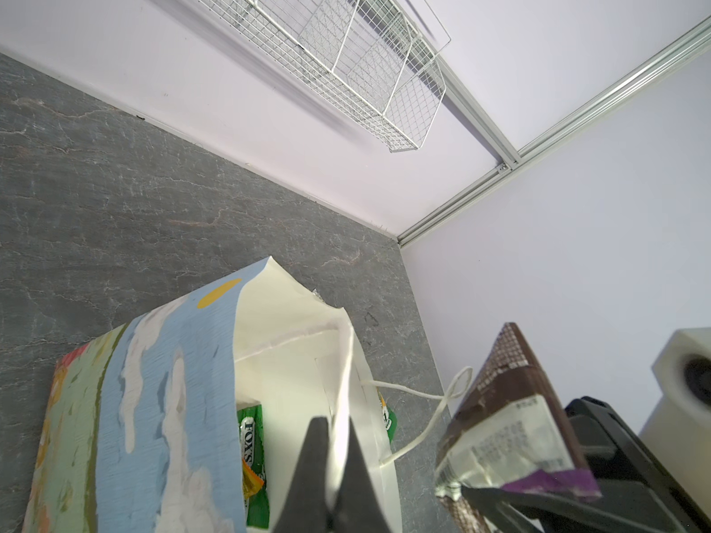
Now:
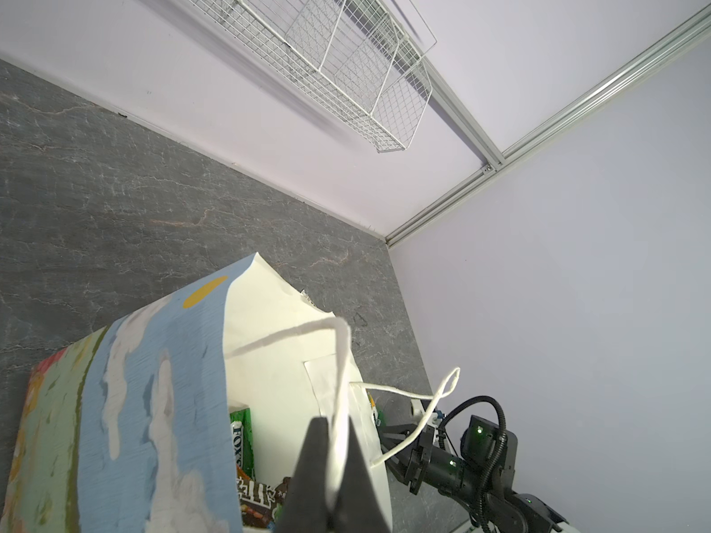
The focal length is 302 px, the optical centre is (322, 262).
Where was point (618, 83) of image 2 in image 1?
[641, 79]
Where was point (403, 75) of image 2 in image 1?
[416, 74]
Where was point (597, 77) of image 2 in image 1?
[618, 73]
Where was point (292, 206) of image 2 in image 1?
[304, 206]
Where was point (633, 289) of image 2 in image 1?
[655, 292]
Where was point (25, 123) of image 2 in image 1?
[49, 127]
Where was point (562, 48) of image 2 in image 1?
[582, 44]
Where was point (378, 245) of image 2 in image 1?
[389, 245]
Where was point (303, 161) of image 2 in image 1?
[315, 161]
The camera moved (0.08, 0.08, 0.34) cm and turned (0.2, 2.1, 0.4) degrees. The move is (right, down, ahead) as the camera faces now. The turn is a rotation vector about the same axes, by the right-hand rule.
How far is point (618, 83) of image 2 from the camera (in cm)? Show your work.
In image 1: (641, 79)
Lens distortion: small, but non-square pixels can throw off triangulation
Depth by eye ≈ 67.0 cm
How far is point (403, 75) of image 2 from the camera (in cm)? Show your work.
In image 1: (416, 74)
Lens distortion: small, but non-square pixels can throw off triangulation
Depth by eye ≈ 57.4 cm
